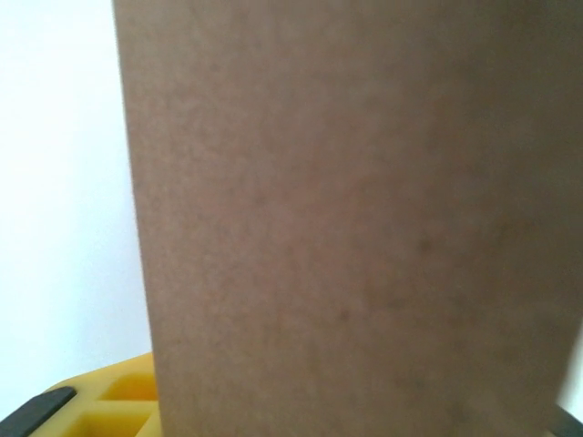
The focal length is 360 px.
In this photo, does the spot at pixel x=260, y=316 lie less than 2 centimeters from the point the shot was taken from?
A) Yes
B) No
B
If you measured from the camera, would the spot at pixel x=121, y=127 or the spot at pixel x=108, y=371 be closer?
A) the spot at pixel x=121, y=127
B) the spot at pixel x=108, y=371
B
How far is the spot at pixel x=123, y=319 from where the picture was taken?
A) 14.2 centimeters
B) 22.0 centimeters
B
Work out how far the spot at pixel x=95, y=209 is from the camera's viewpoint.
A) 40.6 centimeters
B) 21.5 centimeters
B
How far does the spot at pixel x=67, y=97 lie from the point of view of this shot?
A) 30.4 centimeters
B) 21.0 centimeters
B
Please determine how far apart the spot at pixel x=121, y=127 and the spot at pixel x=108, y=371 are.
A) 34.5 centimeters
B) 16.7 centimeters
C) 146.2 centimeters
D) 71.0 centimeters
B
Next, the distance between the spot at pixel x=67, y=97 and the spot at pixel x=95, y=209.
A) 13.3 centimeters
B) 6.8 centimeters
B
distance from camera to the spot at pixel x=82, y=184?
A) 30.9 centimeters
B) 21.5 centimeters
B
